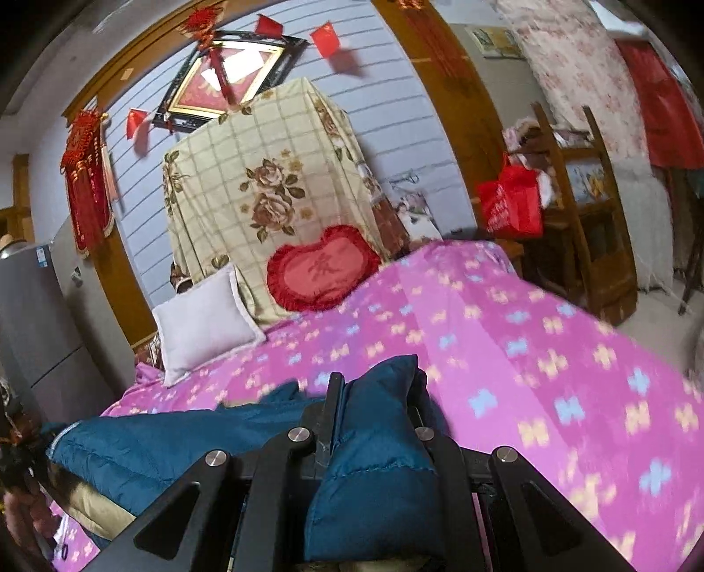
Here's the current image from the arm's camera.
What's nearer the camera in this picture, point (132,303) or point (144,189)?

point (144,189)

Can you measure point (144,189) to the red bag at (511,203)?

175.7 centimeters

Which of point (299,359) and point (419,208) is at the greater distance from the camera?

point (419,208)

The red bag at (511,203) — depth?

85.8 centimeters

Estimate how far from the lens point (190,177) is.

92.4 centimeters

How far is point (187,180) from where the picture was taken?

92.4 centimeters

